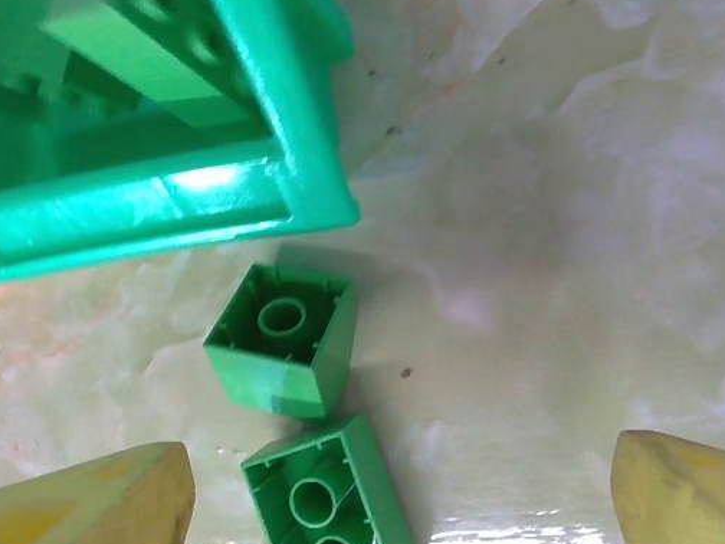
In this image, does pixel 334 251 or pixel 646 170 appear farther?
pixel 334 251

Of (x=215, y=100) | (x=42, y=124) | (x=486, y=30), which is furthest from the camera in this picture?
(x=42, y=124)

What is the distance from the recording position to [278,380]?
0.149 metres

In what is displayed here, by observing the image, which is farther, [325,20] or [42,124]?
[42,124]

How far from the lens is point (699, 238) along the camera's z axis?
0.144 metres

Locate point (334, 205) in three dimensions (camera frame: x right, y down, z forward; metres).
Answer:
(-0.007, -0.016, 0.135)

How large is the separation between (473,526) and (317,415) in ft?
0.183

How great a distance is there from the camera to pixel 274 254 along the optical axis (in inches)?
6.99

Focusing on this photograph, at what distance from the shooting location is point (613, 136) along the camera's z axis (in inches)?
5.87

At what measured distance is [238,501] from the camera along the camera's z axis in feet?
0.599

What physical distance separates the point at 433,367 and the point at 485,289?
2.7 centimetres

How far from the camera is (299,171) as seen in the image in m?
0.128

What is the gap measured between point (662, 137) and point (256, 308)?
12.3 centimetres

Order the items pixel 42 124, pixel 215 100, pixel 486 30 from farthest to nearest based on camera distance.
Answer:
1. pixel 42 124
2. pixel 486 30
3. pixel 215 100

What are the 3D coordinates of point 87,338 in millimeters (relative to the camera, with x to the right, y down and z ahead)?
(-94, 23, 197)

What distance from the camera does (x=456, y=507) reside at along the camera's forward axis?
0.163m

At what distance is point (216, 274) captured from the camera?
0.183 meters

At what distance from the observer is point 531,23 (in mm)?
154

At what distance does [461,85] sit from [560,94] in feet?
0.093

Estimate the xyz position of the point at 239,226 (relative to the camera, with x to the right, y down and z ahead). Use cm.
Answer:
(-3.1, -1.2, 14.4)

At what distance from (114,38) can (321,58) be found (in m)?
0.063

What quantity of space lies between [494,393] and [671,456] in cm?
8.3

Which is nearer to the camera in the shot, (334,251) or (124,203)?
(124,203)
